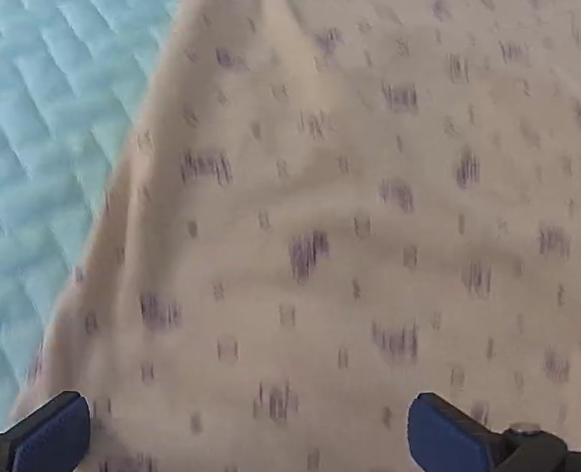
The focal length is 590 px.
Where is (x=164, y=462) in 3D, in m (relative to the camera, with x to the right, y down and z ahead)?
(-0.034, 0.061, 0.148)

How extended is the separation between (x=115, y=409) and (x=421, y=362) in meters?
0.097

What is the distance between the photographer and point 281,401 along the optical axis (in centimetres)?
16.6

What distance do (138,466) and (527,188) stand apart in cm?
19.2

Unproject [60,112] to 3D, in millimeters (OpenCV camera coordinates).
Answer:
(-83, -46, 199)

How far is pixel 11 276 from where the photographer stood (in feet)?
0.534

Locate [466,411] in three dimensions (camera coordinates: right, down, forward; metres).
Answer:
(0.059, 0.057, 0.180)

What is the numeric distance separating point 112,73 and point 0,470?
0.173 m

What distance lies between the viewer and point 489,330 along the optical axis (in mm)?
199

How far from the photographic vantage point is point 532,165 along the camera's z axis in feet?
0.818

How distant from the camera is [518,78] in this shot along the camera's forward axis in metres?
0.281

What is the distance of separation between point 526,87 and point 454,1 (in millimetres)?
67

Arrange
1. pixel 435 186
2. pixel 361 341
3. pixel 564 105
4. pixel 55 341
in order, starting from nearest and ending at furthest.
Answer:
pixel 55 341 → pixel 361 341 → pixel 435 186 → pixel 564 105

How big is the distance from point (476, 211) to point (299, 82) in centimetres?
8.8

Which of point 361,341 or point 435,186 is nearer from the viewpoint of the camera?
point 361,341

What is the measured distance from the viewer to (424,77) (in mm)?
257

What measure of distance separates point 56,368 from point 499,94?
0.756 feet

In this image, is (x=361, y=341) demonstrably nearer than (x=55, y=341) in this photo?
No

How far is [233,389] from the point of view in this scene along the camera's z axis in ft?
0.540

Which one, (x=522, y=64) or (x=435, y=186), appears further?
(x=522, y=64)

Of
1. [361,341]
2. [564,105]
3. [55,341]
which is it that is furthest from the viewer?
[564,105]

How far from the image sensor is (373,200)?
0.212 meters

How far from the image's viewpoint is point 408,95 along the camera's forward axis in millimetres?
247
